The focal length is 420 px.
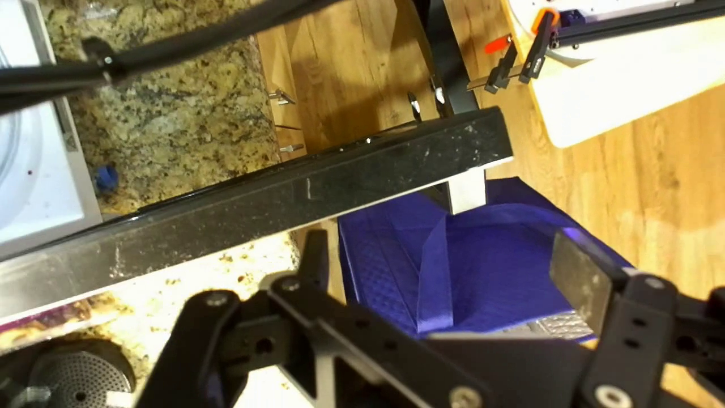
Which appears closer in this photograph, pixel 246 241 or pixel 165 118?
pixel 246 241

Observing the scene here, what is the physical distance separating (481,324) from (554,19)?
1.546 feet

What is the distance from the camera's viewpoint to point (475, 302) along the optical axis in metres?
0.41

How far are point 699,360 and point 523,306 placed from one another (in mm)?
292

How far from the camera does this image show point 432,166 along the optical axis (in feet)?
0.78

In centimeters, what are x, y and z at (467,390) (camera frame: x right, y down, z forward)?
(1.7, 3.2, 7.1)

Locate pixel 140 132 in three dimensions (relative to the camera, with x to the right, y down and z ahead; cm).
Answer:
(-27.3, -8.8, 50.4)

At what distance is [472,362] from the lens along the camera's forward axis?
0.09 m

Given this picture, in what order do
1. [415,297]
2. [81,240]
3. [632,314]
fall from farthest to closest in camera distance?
1. [415,297]
2. [81,240]
3. [632,314]

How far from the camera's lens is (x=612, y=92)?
648mm

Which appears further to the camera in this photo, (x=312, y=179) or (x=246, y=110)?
(x=246, y=110)

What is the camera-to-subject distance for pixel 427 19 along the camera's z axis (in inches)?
48.95

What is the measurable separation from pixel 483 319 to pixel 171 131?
415 millimetres

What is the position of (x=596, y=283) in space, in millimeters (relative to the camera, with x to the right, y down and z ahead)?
(73, 25, 131)

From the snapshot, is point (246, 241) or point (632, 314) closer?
point (632, 314)

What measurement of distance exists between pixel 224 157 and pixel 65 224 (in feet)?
0.60

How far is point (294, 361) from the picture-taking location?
11.5cm

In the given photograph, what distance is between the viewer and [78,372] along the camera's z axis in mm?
507

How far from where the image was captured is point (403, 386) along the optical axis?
0.239 feet

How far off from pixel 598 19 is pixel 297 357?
27.25 inches

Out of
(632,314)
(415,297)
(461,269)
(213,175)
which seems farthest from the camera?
(213,175)

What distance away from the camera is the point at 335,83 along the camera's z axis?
1329 mm

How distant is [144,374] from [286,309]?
0.56 metres
